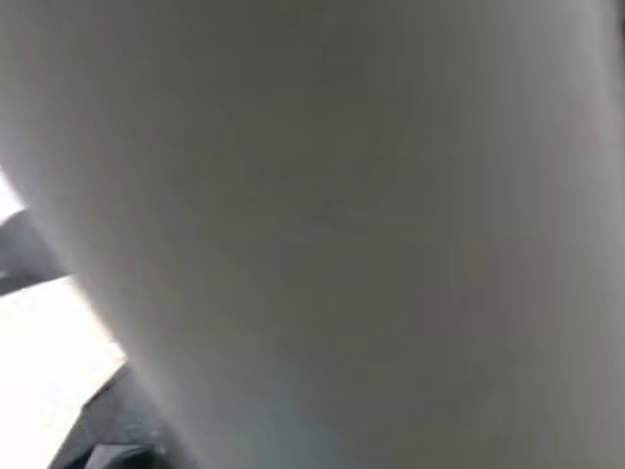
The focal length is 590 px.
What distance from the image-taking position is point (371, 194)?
0.05 m

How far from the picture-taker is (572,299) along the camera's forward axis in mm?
52

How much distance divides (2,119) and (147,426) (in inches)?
1.38

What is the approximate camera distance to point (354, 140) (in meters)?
0.05

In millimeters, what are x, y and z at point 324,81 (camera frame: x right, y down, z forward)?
(1, -12, 45)

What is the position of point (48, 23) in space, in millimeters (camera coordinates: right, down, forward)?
(-21, -17, 47)

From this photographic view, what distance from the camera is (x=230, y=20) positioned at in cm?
4.5

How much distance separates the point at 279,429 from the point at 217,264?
0.02m

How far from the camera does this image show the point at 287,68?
0.04 m

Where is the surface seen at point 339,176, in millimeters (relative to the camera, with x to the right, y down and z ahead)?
(2, -5, 48)

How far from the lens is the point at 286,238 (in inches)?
2.03

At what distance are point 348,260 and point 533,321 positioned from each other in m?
0.02

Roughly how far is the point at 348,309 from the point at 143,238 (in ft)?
0.07

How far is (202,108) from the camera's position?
0.05 meters

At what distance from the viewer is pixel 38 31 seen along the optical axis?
0.05 m

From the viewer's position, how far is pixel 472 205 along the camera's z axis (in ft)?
0.16
